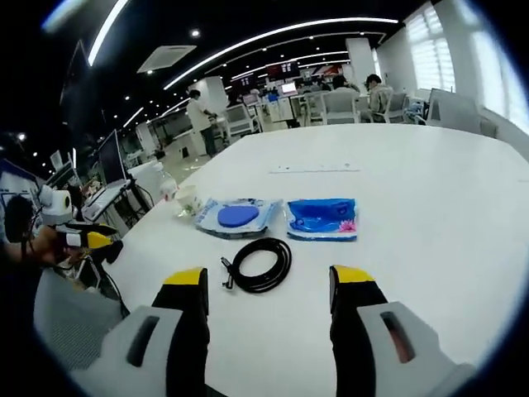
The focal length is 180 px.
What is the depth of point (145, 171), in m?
1.668
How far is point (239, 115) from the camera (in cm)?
269.8
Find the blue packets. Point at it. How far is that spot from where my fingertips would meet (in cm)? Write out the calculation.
Where the fingertips would meet: at (281, 266), depth: about 12.8 cm
Blue packets: at (322, 218), depth: about 32.4 cm
Ahead = object depth - fingertip depth = 32.4 - 12.8 = 19.6 cm
Right of the fingertips: about 9.5 cm
Down from the fingertips: about -1.0 cm
Total distance = sqrt(ahead^2 + right^2 + down^2) = sqrt(19.6^2 + 9.5^2 + (-1.0)^2) = 21.8 cm
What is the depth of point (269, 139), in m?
0.976
